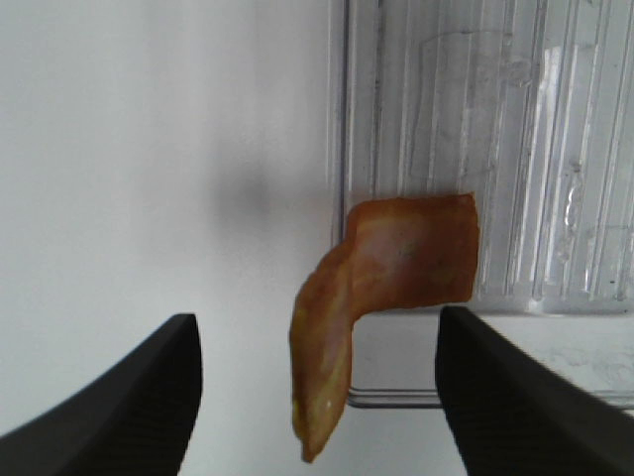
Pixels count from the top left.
Q1. What distance is there between the point at <479, 352> and the point at <20, 275>?
[a] 0.464m
[b] 0.284m
[c] 0.758m
[d] 0.174m
A1. [d] 0.174m

Q2. depth of the point at <111, 427>
[a] 0.072m
[b] 0.041m
[c] 0.023m
A2. [a] 0.072m

Q3. Tell me the distance from the camera to the point at <376, 104>.
[a] 0.178m
[b] 0.386m
A3. [a] 0.178m

Q4. How far away does the point at <479, 352> sit from the point where this was shot?
[a] 0.066m
[b] 0.094m
A4. [b] 0.094m

Q5. the point at <20, 275> vs the point at <120, 428>, which is further away
[a] the point at <120, 428>
[b] the point at <20, 275>
A5. [b] the point at <20, 275>

